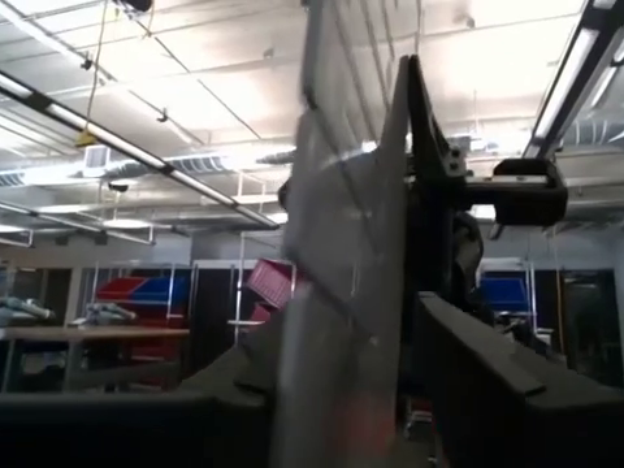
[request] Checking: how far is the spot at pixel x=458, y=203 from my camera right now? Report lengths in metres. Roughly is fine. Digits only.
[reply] 0.26
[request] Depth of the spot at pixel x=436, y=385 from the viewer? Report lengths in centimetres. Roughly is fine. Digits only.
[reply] 9
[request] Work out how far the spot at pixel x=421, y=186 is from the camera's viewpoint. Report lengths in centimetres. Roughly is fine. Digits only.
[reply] 26
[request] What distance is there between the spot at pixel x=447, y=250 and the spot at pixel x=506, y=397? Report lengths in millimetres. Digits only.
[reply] 221
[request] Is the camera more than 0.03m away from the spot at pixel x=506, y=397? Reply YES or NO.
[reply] YES
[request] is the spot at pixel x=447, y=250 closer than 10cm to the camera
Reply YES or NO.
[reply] NO
